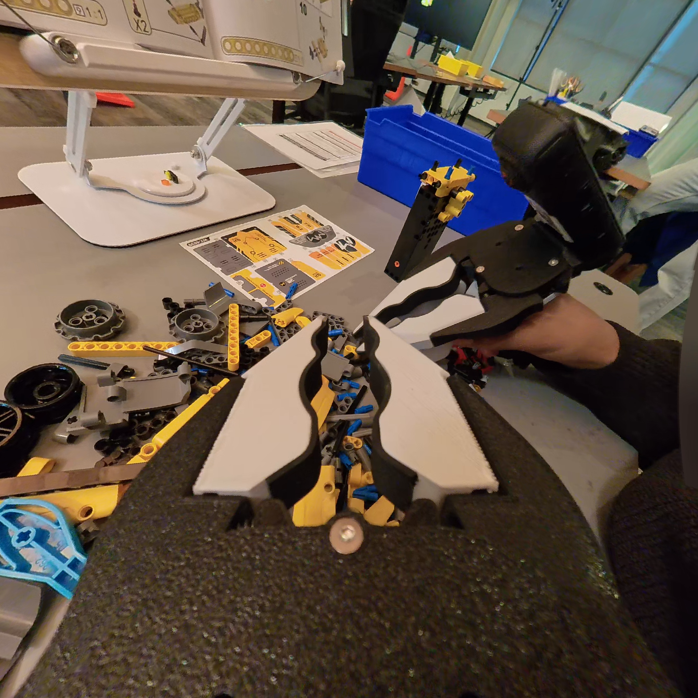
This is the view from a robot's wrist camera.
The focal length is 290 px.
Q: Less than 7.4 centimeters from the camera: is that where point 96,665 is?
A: Yes
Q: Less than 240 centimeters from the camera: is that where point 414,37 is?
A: No
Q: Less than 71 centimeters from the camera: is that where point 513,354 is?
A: Yes
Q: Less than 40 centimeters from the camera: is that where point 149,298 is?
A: Yes
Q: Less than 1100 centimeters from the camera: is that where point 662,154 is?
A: Yes
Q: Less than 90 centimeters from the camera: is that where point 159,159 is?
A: Yes
